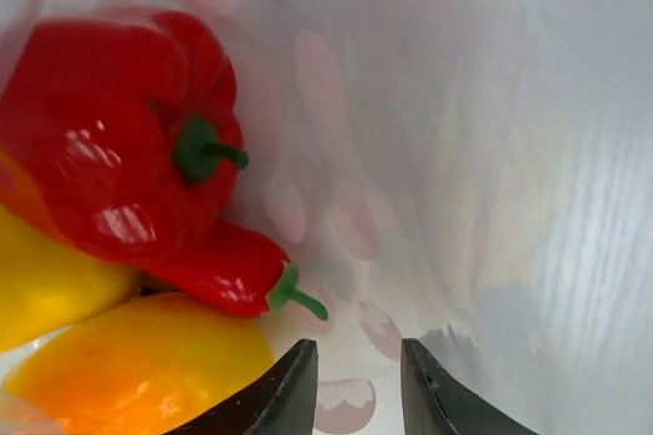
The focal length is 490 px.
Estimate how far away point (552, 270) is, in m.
0.185
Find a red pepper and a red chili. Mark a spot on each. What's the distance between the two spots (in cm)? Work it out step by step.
Red pepper: pixel (102, 122), depth ≈ 11.7 cm
Red chili: pixel (234, 270), depth ≈ 15.9 cm
Gap across the image ≈ 4.0 cm
Depth gap = 15.9 − 11.7 = 4.2 cm
Straight-line distance = √(gap across the image² + depth gap²) = √(4.0² + 4.2²) = 5.8 cm
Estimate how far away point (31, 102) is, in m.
0.116
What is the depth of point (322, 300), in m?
0.201
